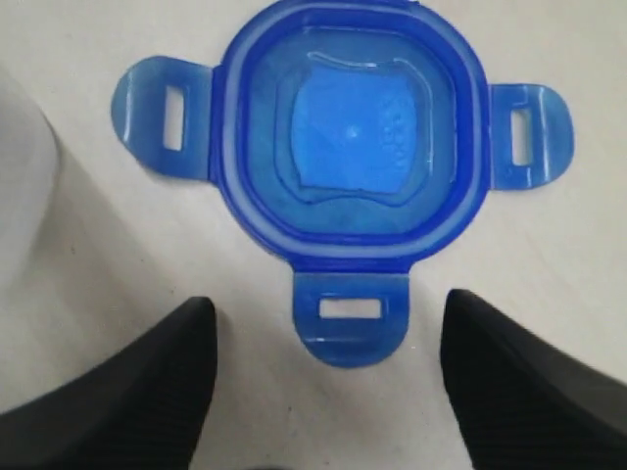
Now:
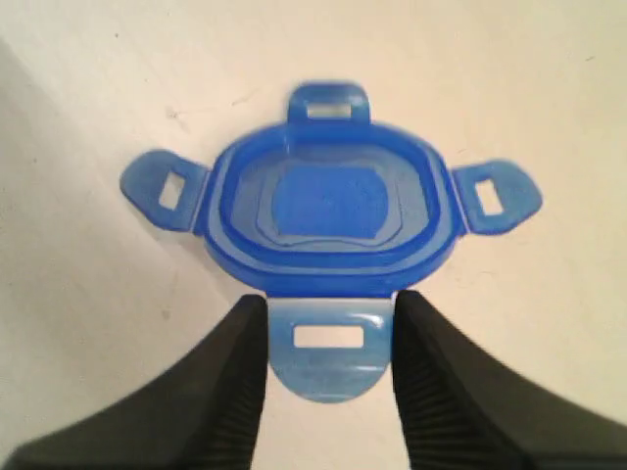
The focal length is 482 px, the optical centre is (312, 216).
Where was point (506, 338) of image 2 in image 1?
out of view
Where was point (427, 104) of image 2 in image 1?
out of view
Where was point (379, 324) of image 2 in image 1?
moved
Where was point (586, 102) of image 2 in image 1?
out of view
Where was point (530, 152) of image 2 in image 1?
out of view
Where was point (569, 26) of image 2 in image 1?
out of view
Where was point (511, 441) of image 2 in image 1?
on the gripper
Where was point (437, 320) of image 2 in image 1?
on the gripper
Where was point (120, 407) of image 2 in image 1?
on the gripper
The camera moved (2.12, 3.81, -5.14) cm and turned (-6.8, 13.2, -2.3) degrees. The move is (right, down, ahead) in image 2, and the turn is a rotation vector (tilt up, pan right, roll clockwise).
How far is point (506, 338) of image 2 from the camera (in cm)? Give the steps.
Match in image 1: out of view, so can't triangulate
Depth ≈ 25.1 cm
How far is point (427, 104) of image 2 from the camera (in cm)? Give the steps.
Match in image 1: out of view, so can't triangulate
Depth ≈ 23.2 cm
